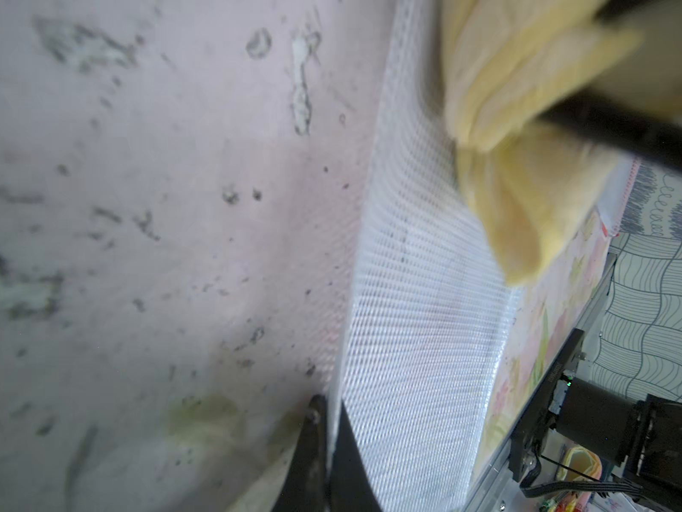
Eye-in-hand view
The spot at pixel column 614, row 296 appears at a camera distance of 51.7 centimetres.
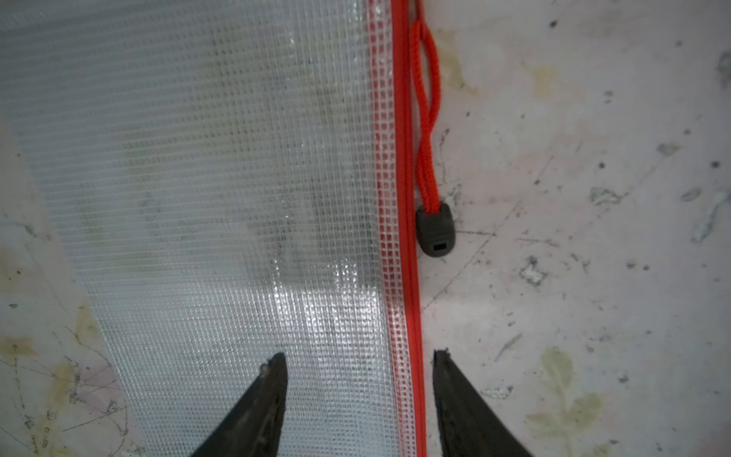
The spot at pixel column 557, row 293 appears at a camera distance of 11.0 centimetres.
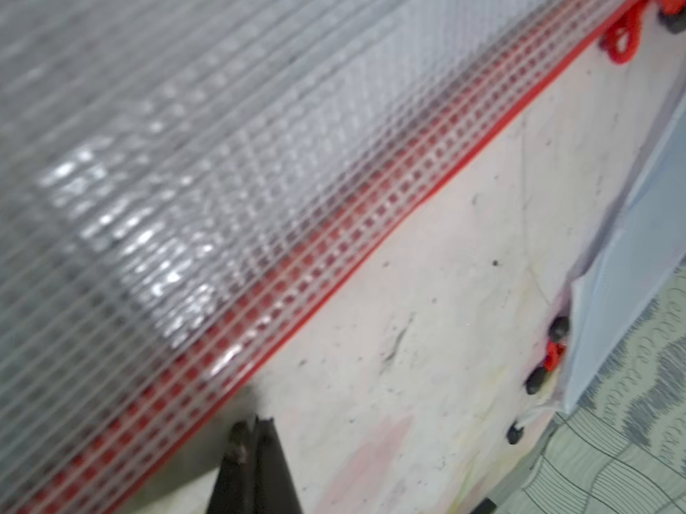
The spot at pixel column 435, row 162 appears at a camera distance of 8.9 centimetres.
